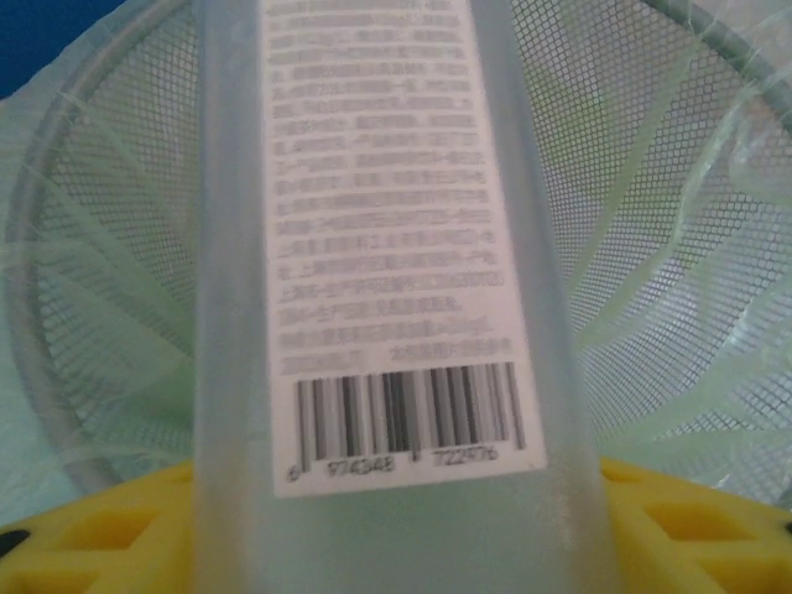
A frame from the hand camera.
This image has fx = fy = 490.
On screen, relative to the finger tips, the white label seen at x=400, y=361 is higher.
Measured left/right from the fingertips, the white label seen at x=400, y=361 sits 1 millimeter to the left.
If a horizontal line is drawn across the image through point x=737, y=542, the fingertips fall above it.
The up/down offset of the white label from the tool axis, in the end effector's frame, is 37 millimeters up.
